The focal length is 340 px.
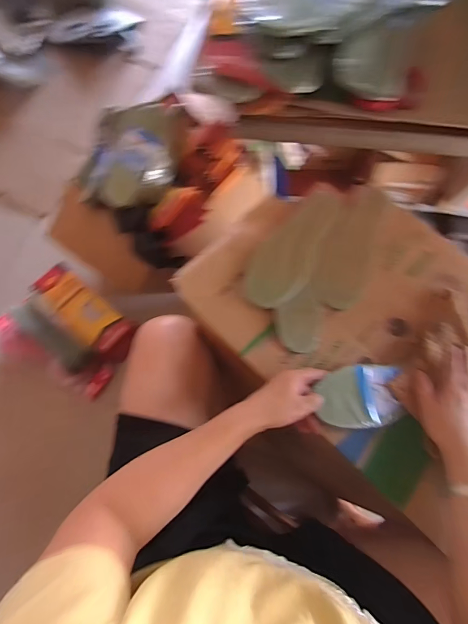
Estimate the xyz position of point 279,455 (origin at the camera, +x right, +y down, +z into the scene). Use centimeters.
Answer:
(11.9, 37.1, 88.4)

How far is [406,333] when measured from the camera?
1.764 feet

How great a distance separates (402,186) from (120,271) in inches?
34.62

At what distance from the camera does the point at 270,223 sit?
58.5 centimetres

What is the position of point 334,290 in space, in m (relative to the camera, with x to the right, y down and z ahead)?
(0.165, -0.035, 0.560)

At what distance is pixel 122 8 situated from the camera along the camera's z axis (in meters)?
1.435

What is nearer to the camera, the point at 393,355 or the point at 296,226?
the point at 393,355

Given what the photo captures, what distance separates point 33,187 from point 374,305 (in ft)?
3.816

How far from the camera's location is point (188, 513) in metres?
0.487

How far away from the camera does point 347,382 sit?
499 millimetres

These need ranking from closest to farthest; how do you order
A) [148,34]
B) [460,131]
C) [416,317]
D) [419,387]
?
[460,131] → [419,387] → [416,317] → [148,34]

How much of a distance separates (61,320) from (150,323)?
1.394 ft

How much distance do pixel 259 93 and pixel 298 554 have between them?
2.011 ft

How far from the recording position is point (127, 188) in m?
0.760

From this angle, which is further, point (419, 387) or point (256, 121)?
point (419, 387)

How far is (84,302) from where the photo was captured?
944 millimetres

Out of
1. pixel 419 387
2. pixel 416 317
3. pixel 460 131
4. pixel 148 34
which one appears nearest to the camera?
pixel 460 131

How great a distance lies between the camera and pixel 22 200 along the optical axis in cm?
113.6

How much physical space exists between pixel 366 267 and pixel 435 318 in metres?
0.135

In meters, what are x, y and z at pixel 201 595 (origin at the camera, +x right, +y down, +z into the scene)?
(-0.025, 0.213, 0.257)

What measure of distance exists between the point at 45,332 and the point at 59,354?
2.62 inches

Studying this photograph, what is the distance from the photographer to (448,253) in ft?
1.970

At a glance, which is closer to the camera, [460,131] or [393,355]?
[460,131]
